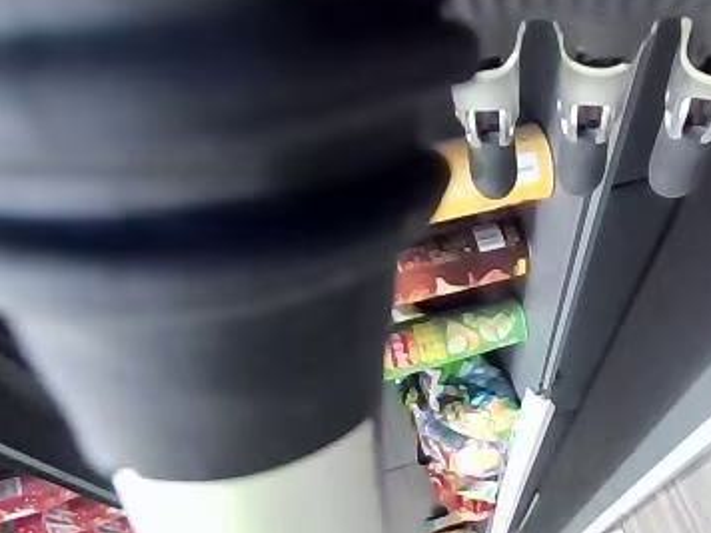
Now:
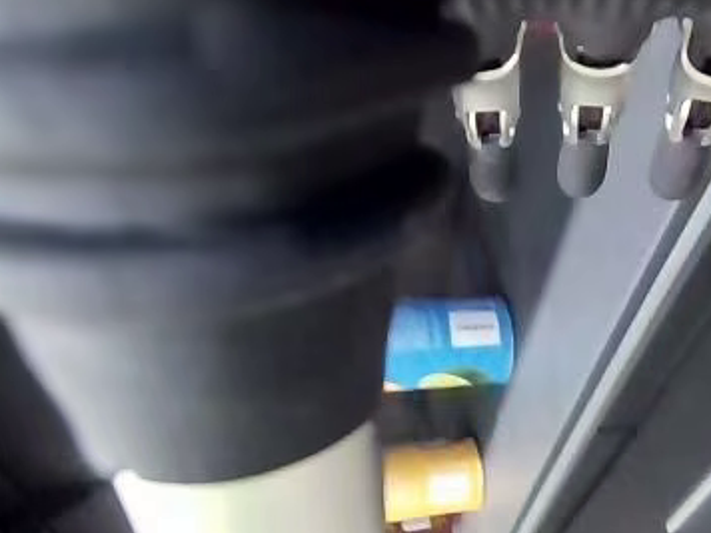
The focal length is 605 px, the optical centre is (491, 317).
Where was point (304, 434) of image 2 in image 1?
on the gripper
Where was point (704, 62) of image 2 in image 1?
on the gripper
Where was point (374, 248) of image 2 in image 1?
on the gripper
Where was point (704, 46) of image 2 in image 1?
on the gripper
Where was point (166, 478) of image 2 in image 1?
on the gripper
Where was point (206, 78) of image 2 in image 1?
on the gripper
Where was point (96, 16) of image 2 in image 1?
on the gripper
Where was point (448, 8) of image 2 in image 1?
on the gripper
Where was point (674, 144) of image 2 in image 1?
on the gripper
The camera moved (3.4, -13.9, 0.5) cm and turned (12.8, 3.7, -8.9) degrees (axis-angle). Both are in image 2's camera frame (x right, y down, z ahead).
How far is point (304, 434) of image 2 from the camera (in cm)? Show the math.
Match in image 1: it moves with the camera, so can't triangulate
Depth by eye: about 6.8 cm
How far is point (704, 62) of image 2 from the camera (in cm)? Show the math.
Match in image 1: it moves with the camera, so can't triangulate
Depth by eye: about 10.7 cm
